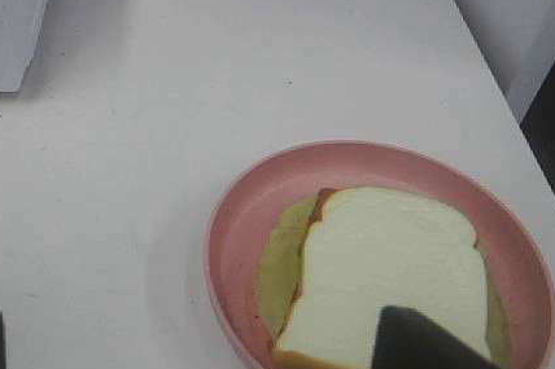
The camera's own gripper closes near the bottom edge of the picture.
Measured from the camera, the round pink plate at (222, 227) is 16.5 inches away.
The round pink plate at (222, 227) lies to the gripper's right.
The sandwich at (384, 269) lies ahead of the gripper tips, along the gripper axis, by 8.8 inches.
